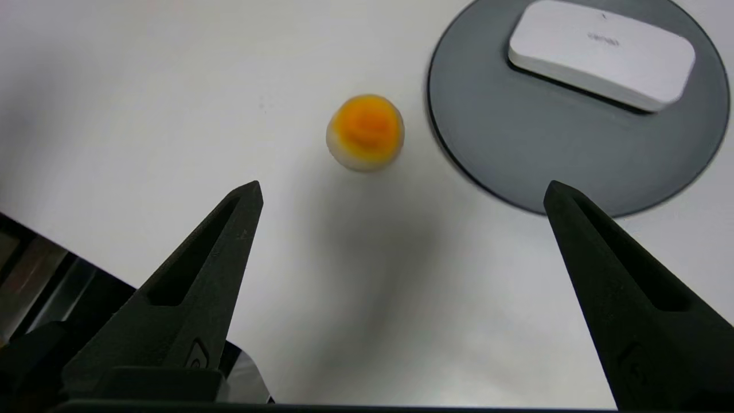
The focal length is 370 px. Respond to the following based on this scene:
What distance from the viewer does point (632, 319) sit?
81 mm

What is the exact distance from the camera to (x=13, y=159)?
359mm

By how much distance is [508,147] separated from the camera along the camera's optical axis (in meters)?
0.31

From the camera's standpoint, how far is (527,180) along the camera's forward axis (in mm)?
303

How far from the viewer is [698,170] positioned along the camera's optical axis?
273 millimetres

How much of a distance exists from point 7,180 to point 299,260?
29.6 centimetres

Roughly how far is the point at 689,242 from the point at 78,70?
0.59 m

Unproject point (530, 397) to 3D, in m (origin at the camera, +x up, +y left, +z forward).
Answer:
(-0.132, -0.114, 0.263)

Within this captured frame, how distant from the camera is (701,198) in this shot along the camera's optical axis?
29.7cm

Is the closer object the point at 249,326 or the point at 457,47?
the point at 249,326

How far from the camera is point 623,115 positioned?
31.2 cm

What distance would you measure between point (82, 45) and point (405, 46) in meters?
0.35

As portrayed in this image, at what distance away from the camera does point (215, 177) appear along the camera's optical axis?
33.8 centimetres

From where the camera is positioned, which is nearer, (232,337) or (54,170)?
(232,337)

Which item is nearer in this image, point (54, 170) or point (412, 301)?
point (412, 301)

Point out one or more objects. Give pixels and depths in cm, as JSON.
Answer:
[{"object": "plate", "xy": [533, 149], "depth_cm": 31.2}, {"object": "box", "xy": [601, 51], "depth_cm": 29.7}]

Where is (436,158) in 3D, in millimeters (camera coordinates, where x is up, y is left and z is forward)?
(47, -58, 328)

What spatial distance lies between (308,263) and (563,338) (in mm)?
203
